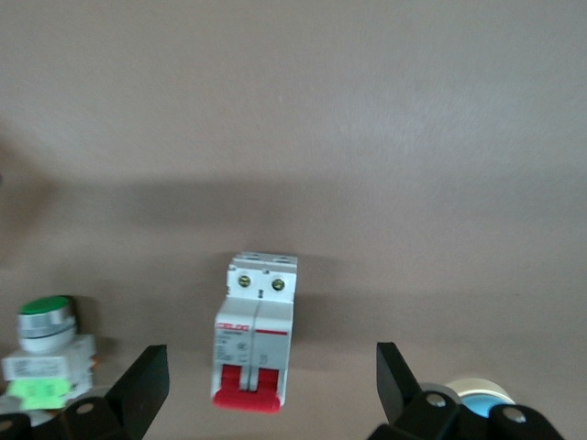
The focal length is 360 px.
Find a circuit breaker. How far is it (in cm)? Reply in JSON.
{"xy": [255, 330], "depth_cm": 16.9}
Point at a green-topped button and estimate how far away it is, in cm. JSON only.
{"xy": [44, 354], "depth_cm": 21.3}
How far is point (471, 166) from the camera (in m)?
0.217
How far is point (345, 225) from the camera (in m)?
0.224
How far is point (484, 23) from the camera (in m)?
0.203
